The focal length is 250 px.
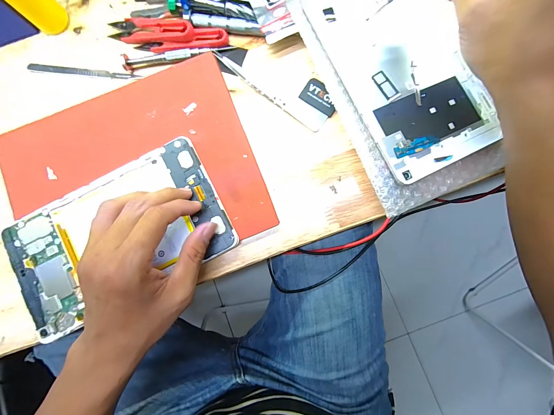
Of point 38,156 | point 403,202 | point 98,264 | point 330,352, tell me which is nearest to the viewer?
point 98,264

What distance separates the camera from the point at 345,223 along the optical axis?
24.4 cm

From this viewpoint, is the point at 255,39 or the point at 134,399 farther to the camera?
the point at 134,399

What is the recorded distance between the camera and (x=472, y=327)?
88.7cm

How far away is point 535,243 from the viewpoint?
22.2 centimetres

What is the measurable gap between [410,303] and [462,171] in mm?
865

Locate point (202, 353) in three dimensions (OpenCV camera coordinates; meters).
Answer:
(-0.119, 0.234, 0.398)

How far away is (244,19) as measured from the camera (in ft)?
0.839

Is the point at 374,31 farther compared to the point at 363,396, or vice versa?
the point at 363,396

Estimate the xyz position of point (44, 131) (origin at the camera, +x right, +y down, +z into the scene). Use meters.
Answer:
(-0.233, -0.077, 0.249)

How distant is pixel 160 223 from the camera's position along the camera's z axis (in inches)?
7.14

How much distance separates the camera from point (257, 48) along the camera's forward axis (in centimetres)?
26.7

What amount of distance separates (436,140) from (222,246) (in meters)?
0.220

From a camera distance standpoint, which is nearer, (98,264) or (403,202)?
(98,264)

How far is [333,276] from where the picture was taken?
28.5 centimetres

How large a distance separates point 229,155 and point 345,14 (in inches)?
7.02

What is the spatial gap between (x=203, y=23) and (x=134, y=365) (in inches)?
12.69

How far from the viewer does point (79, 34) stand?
0.279m

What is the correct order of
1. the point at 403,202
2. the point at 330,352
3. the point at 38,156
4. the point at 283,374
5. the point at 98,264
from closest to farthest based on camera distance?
1. the point at 98,264
2. the point at 403,202
3. the point at 38,156
4. the point at 330,352
5. the point at 283,374

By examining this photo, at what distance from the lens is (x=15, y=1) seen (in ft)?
0.794

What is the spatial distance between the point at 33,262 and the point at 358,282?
1.106 ft

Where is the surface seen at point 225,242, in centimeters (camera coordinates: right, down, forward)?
(-4.8, 3.3, 23.4)

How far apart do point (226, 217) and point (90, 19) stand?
278mm
